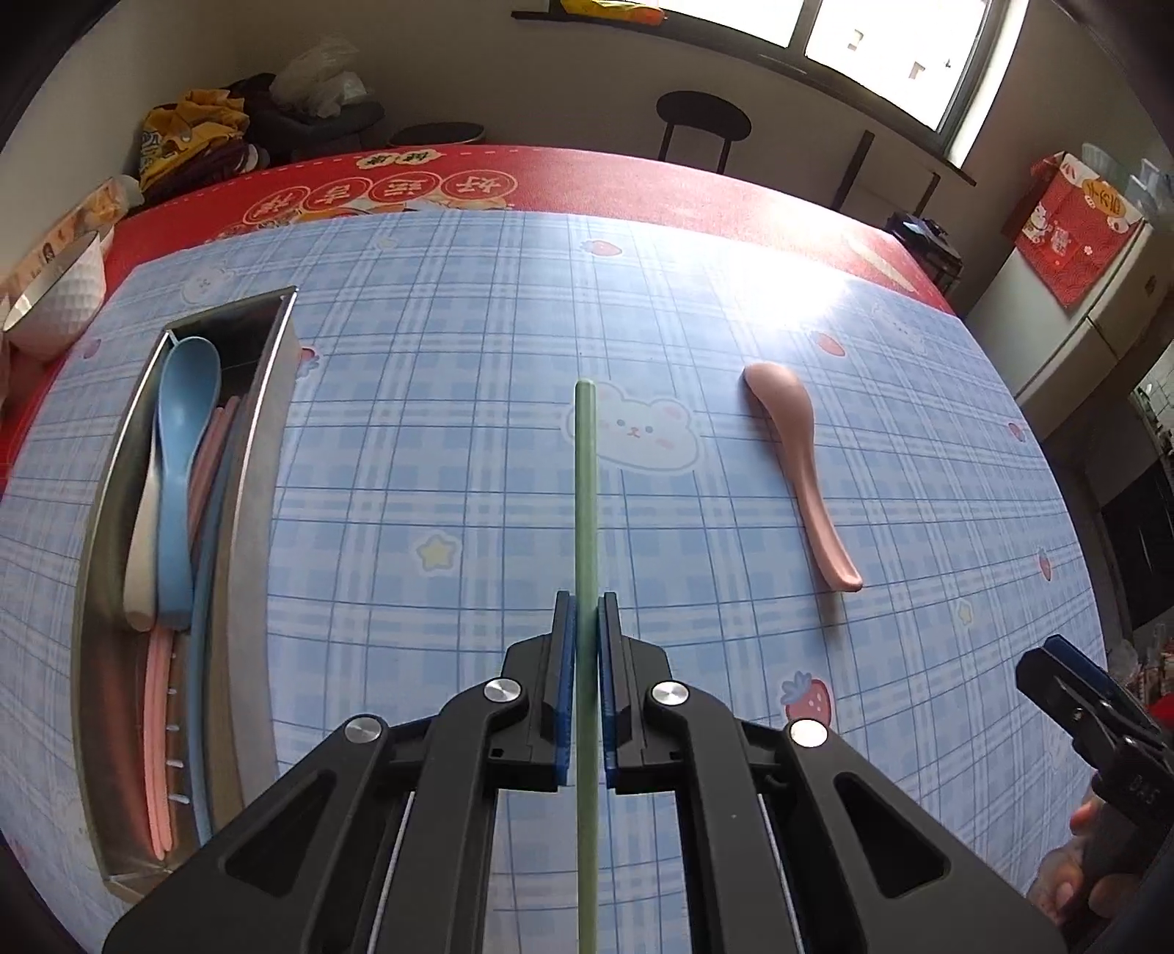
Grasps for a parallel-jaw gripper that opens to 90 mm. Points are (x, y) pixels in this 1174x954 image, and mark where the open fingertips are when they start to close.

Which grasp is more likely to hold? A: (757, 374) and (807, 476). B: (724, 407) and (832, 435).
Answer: B

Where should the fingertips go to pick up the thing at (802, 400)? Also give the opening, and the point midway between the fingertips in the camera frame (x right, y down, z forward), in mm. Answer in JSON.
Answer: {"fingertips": [[740, 440], [839, 450]], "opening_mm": 67, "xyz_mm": [111, -23, 220]}

